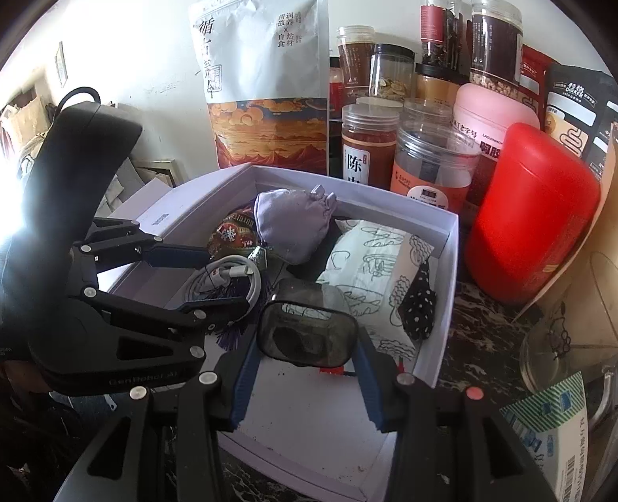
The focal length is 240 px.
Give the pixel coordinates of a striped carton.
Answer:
[545, 425]

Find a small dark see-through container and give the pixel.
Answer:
(307,338)

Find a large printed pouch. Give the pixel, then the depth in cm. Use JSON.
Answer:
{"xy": [267, 80], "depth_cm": 19.6}

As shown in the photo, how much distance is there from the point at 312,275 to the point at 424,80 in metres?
0.287

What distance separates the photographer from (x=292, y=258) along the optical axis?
19.2 cm

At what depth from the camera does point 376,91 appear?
26.0 centimetres

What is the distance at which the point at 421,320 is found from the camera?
14.8 centimetres

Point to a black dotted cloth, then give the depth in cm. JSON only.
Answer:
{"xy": [419, 305], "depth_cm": 15.5}

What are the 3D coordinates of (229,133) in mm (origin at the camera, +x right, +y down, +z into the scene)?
(-95, -143, 259)

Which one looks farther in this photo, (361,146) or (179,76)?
(179,76)

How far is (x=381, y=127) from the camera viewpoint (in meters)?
0.204

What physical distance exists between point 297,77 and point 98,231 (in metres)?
0.210

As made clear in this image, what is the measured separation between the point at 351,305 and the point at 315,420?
0.081m

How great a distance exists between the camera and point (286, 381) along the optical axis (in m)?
0.151

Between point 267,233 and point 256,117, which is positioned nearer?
point 267,233

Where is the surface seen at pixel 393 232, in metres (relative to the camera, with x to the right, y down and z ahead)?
(0.059, -0.014, 0.164)

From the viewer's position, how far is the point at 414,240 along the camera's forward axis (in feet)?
0.540

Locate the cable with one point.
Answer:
(224, 280)

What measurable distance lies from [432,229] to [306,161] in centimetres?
14.8

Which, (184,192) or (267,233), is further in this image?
(184,192)

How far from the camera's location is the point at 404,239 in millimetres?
158

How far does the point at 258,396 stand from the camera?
0.144m
